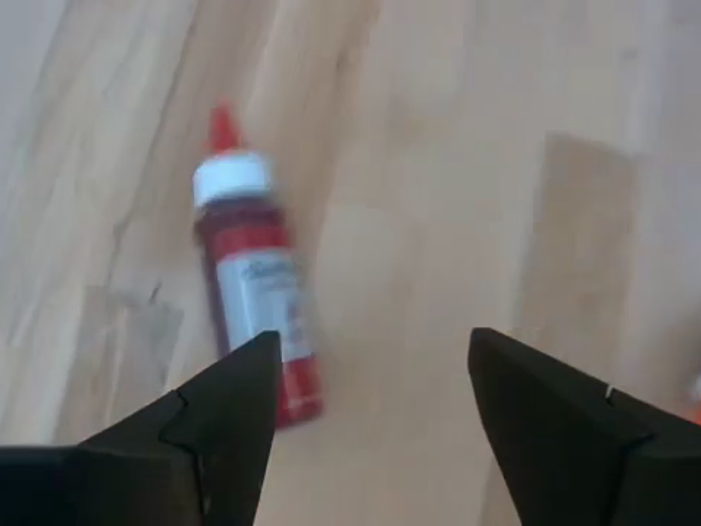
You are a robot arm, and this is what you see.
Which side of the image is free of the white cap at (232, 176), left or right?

right

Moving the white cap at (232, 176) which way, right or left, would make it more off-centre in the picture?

left

